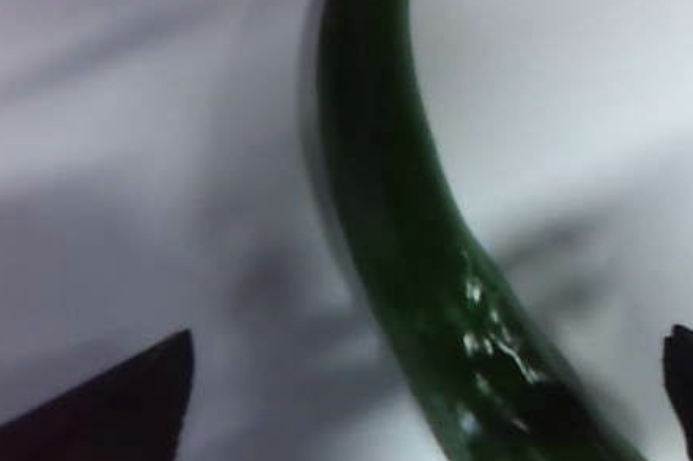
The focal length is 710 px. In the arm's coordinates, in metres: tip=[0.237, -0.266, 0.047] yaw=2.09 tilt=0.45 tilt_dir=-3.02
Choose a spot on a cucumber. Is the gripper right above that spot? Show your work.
Cucumber: pixel (427, 257)
Where the gripper would land: (430, 353)
Gap right in the image: about 0.000 m
Gap up in the image: about 0.017 m
Image right, in the arm's axes = (cos(yaw), sin(yaw)) = (cos(2.09), sin(2.09)) = (-0.496, 0.868)
Image up, in the arm's axes = (-sin(yaw), cos(yaw)) = (-0.868, -0.496)
Move = gap right * image right + gap up * image up = 0.000 * (-0.496, 0.868) + 0.017 * (-0.868, -0.496) = (-0.015, -0.008) m
Target = tip + move = (0.237, -0.266) + (-0.015, -0.008) = (0.222, -0.274) m
Length of the move = sqrt((-0.015)^2 + (-0.008)^2) = 0.017 m
Lined up (within 0.02 m)? 0.017 < 0.02, so yes
